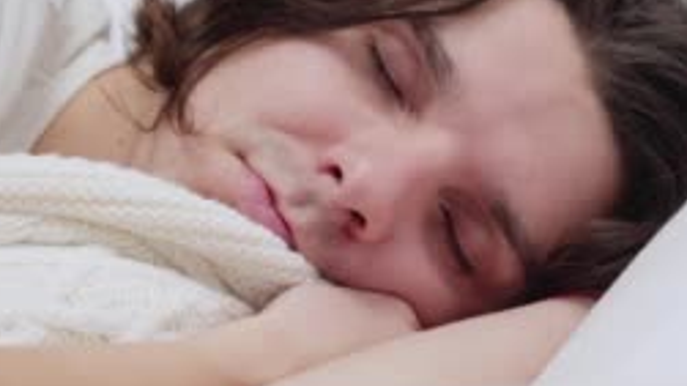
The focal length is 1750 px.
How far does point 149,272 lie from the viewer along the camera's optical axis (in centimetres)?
109

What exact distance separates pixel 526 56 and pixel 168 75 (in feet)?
0.89

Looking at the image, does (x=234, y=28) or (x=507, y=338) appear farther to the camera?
(x=234, y=28)

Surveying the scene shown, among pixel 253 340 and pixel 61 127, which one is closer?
pixel 253 340

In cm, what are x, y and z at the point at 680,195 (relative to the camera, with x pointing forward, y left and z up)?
(126, -24, 0)

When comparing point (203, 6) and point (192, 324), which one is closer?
point (192, 324)

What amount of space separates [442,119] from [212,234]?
180mm

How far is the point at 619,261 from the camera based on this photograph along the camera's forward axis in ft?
3.91

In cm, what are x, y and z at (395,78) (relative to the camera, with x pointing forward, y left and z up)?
(118, -4, 8)

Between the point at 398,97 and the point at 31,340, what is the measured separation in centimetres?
31

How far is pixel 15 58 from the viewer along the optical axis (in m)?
1.16

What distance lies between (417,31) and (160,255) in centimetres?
24

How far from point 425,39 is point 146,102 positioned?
23cm

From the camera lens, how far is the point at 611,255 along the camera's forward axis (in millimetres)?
1197

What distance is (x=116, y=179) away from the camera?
108 centimetres

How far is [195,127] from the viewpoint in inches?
48.0

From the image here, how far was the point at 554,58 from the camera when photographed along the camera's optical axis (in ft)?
4.00

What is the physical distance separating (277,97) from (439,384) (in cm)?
27

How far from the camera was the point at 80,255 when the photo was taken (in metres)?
1.06

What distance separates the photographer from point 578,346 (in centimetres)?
89

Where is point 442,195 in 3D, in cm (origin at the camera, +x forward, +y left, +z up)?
(116, -7, 0)
